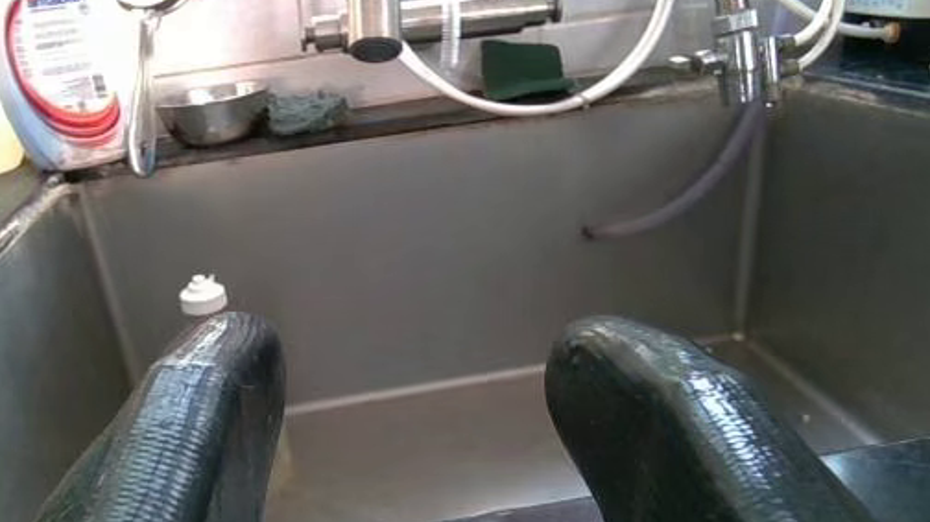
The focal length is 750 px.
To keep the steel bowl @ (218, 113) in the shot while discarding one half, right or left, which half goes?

right

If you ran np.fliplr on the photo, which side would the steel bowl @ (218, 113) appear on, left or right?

right

